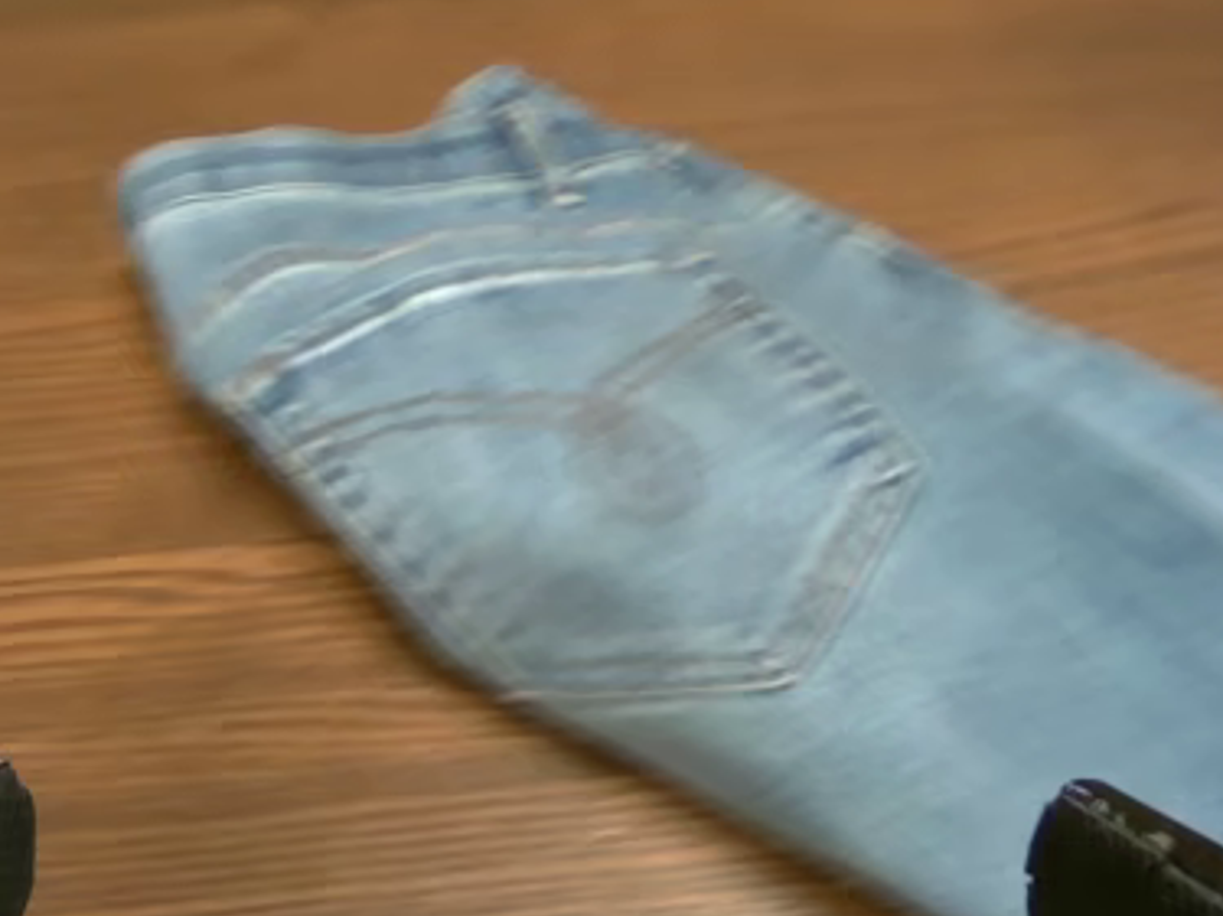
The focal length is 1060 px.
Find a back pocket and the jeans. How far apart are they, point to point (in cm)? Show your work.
Back pocket: pixel (604, 464), depth ≈ 23.8 cm
Jeans: pixel (807, 519), depth ≈ 22.5 cm
Gap in the image plane ≈ 4.4 cm
Depth gap = 23.8 − 22.5 = 1.3 cm
Straight-line distance = √(gap in the image plane² + depth gap²) = √(4.4² + 1.3²) = 4.6 cm
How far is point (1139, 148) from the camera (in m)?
0.422
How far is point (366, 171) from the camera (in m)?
0.350
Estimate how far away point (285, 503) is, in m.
0.301
